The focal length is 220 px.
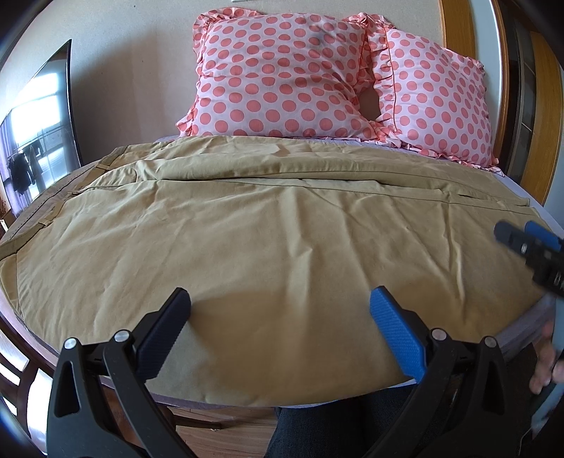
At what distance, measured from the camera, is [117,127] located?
56.0 cm

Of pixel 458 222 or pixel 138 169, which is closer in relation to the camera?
pixel 458 222

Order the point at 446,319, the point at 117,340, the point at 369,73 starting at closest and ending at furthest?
the point at 117,340, the point at 446,319, the point at 369,73

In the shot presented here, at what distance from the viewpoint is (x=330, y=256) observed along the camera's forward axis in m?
0.146

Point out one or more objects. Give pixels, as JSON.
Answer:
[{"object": "mirror", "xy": [39, 141]}]

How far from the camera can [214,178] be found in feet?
0.777

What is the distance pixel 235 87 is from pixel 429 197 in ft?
1.370

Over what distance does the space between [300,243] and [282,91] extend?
0.383 m

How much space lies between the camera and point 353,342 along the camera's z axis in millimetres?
94

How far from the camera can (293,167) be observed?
23.2 cm

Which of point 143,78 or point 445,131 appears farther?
point 143,78

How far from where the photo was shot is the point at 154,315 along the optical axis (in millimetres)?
77

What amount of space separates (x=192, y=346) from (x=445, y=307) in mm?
152

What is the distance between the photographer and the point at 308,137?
431 mm

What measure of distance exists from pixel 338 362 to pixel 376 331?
1.09 inches

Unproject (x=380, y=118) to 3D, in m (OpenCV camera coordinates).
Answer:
(0.261, -0.293, 0.471)

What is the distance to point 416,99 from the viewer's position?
376 millimetres

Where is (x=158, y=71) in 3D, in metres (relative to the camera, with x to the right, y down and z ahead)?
(-0.392, -0.505, 0.466)
